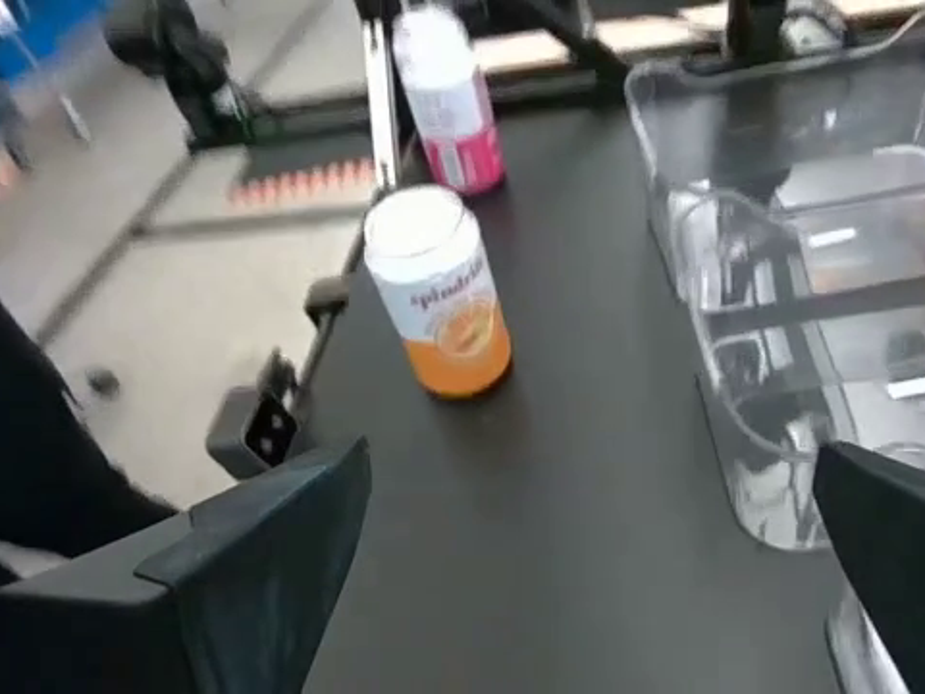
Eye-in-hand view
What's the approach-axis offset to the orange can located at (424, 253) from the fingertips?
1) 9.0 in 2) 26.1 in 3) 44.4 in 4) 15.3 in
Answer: 1
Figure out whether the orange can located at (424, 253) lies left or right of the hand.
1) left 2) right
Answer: 1
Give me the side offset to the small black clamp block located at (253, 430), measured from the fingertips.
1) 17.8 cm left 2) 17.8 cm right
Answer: 1
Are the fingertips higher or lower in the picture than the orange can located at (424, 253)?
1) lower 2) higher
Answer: 1
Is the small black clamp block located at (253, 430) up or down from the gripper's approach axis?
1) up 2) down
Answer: 2
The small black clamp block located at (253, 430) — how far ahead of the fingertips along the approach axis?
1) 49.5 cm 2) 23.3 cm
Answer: 2
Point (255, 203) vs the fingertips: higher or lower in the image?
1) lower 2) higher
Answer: 2
